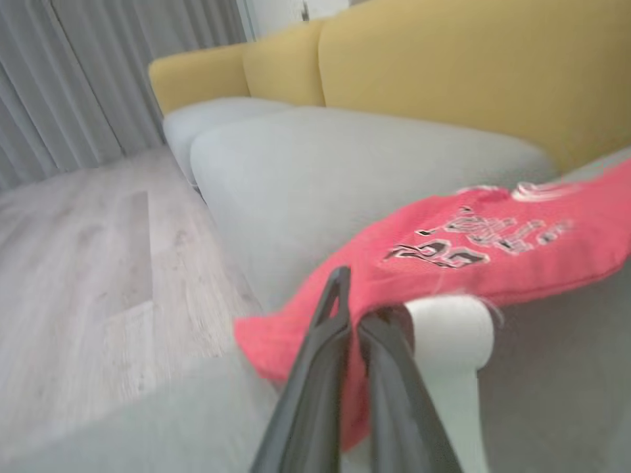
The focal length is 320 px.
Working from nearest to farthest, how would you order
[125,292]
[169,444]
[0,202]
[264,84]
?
[169,444]
[125,292]
[264,84]
[0,202]

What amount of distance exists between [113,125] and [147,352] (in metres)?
2.839

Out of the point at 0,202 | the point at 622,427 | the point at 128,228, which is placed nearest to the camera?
the point at 622,427

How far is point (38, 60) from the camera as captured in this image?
102.28 inches

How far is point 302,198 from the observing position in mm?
512

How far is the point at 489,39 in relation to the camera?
0.646 metres

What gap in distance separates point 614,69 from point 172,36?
331.0 centimetres

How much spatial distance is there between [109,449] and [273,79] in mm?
1989

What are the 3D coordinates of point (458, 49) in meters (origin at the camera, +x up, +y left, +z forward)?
(0.436, -0.332, 0.723)

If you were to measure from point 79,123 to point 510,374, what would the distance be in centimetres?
353.5

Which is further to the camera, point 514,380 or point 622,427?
point 514,380

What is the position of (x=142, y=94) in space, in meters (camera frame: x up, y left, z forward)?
(1.235, 1.497, 2.982)

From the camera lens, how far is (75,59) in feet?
8.825

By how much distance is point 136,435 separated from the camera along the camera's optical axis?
198 mm

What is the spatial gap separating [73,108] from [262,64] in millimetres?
1842

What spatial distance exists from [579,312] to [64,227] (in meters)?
2.077

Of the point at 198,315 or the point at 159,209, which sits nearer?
the point at 198,315

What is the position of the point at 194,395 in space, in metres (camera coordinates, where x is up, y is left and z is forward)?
(-0.106, 0.080, 0.216)

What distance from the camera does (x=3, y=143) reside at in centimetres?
270.1

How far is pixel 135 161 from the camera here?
2.811m

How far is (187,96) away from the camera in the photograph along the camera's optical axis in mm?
2338

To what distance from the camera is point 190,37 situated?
297.1 centimetres

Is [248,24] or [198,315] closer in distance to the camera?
[198,315]
